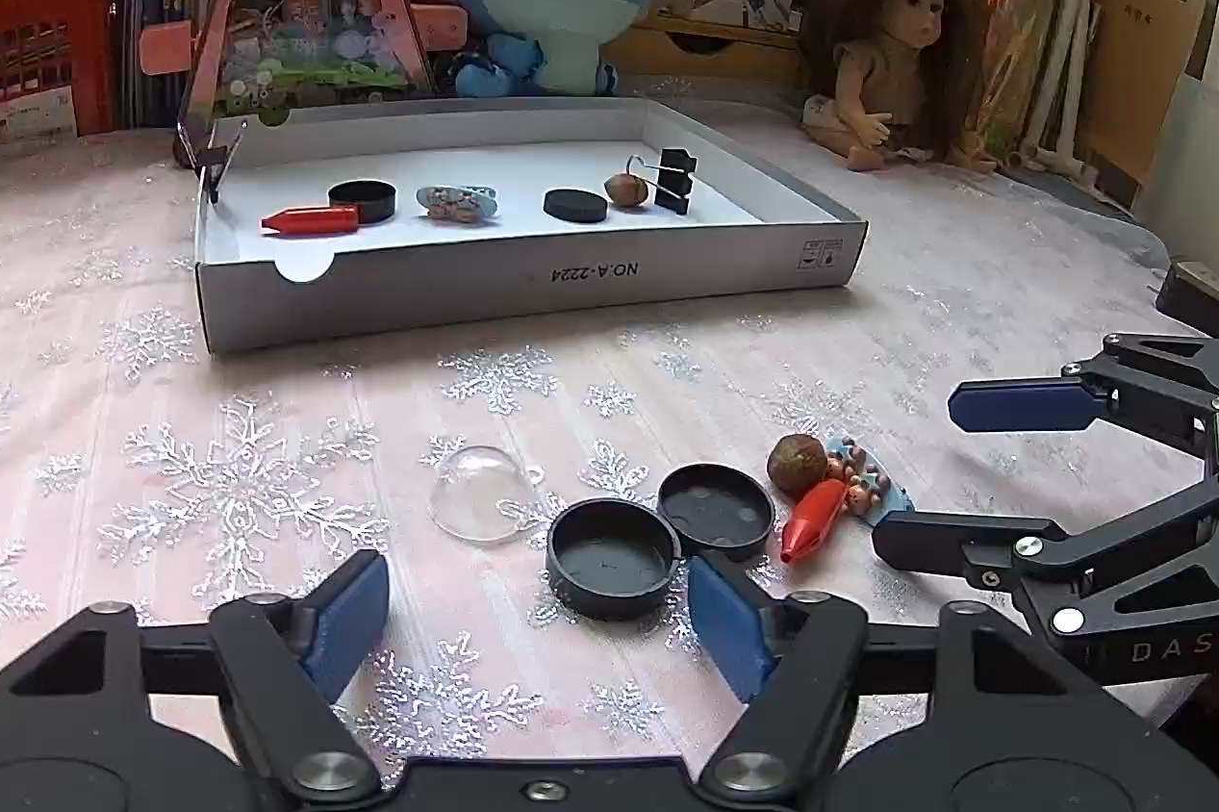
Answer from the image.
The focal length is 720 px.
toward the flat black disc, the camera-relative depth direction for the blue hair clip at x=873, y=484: farther
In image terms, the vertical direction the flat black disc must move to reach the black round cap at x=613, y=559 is down.
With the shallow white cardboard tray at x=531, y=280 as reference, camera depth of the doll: farther.
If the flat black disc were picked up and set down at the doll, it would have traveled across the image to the right.
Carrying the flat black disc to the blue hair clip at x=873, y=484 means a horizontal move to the right in the frame.
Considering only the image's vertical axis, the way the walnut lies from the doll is down.
